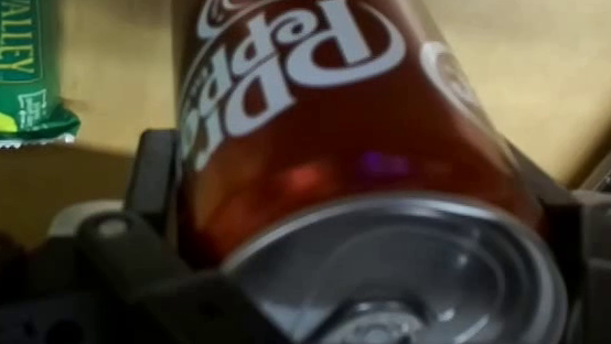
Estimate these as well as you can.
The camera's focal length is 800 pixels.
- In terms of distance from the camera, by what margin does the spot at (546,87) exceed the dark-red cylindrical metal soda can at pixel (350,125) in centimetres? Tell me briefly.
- Approximately 14.2 cm.
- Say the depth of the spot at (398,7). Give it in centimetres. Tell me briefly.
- Close to 15.6 cm.
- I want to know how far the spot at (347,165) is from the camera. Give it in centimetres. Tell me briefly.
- About 12.3 cm.
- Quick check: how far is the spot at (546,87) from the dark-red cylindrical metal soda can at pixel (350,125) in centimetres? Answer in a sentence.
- It comes to 15.9 cm.
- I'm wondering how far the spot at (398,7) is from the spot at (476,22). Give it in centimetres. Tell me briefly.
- About 10.2 cm, straight-line.
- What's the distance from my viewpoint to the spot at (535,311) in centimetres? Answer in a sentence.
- The camera is 13.4 cm from the spot at (535,311).
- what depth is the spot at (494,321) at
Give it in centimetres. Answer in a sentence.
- It's roughly 13.7 cm from the lens.
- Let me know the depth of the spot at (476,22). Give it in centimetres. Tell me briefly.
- Somewhere near 25.1 cm.
